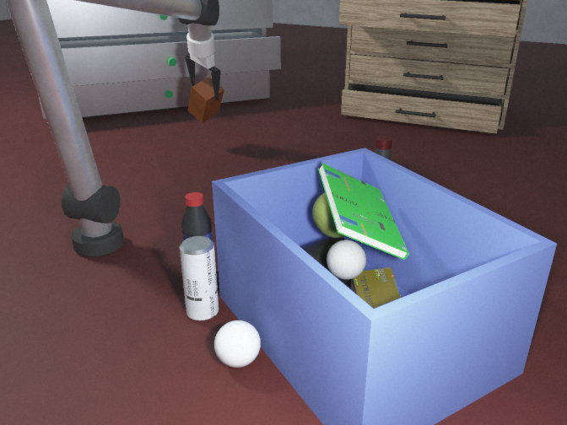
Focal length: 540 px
I want to know how far the can at column 199, row 277 is from the camera.
[A] 3.27 meters [B] 1.66 meters [C] 0.84 meters [D] 0.43 meters
Answer: [C]
Work out how far the block at column 204, row 100 is from the ball at column 237, row 343.
[A] 1.22 meters [B] 0.85 meters [C] 1.74 meters
Answer: [B]
how far between pixel column 94, row 28 and the can at column 199, row 277
[A] 0.27 meters [B] 0.56 meters [C] 1.15 meters
Answer: [C]
farther from camera: the ball at column 237, row 343 or pixel column 99, row 258?
[A] the ball at column 237, row 343 [B] pixel column 99, row 258
Answer: [B]
Guess how far pixel column 418, row 407 is from the lens.
[A] 0.65 meters [B] 0.15 meters [C] 0.24 meters [D] 0.40 meters
Answer: [A]
Does pixel column 438, row 341 lie farther from the camera than the block at column 204, row 100?
[A] Yes [B] No
Answer: [B]
Is pixel column 94, row 28 farther from the camera than pixel column 294, row 338?
[A] No [B] Yes
Answer: [B]
What's the additional depth of pixel column 240, row 317 compared with pixel column 494, row 379?
[A] 0.15 meters [B] 0.27 meters [C] 0.51 meters [D] 0.08 meters
Answer: [A]
